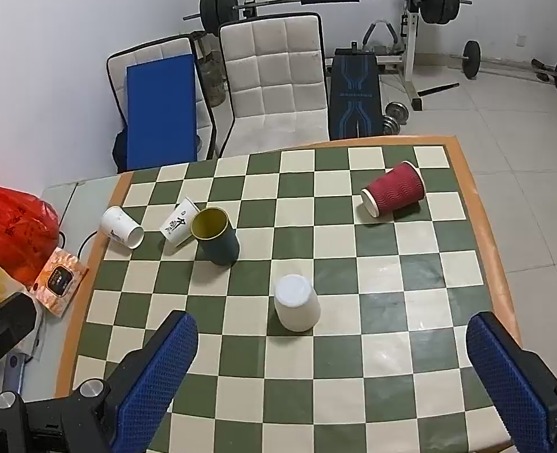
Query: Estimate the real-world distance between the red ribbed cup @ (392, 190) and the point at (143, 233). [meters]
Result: It's about 0.566 metres.
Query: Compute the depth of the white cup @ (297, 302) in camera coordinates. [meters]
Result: The white cup @ (297, 302) sits about 0.541 metres away.
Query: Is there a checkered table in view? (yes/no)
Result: Yes.
